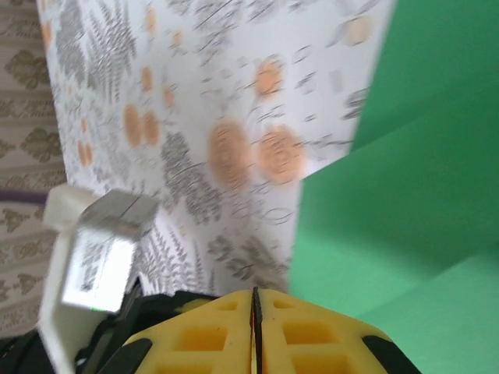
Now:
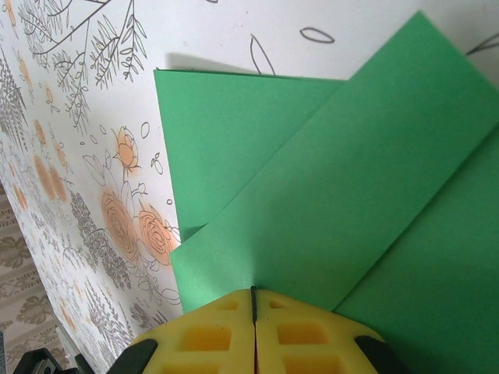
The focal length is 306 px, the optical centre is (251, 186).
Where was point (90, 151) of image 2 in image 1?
[215, 86]
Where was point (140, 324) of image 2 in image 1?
[218, 258]
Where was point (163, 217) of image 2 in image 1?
[295, 135]
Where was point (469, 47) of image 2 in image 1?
out of view
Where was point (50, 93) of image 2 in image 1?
[178, 38]
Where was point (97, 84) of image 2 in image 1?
[252, 19]
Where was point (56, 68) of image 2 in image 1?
[198, 12]
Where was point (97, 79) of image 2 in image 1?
[255, 14]
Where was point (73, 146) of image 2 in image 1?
[191, 85]
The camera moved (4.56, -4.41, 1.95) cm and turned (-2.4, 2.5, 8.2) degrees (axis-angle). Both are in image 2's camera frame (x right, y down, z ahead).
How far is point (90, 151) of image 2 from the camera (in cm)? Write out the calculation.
In image 1: (215, 86)
Lens distortion: small
Corrected for the turn = (215, 86) rotated by (2.4, -2.5, -8.2) degrees = (186, 78)
Parallax in x = 186 - 90 = 96 px
Pixels from centre = 186 - 251 = -65 px
Depth = (focal length * move right - pixels from centre * move ahead) / parallax = (306 * 4.56 - (-65) * 1.95) / 96 = (1395.36 - (-126.75)) / 96 = 1522.11 / 96 = 15.9 cm
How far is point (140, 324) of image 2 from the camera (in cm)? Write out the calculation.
In image 1: (218, 258)
Lens distortion: small
Corrected for the turn = (218, 258) rotated by (2.4, -2.5, -8.2) degrees = (215, 250)
Parallax in x = 215 - 140 = 75 px
Pixels from centre = 215 - 251 = -36 px
Depth = (focal length * move right - pixels from centre * move ahead) / parallax = (306 * 4.56 - (-36) * 1.95) / 75 = (1395.36 - (-70.2)) / 75 = 1465.56 / 75 = 19.5 cm
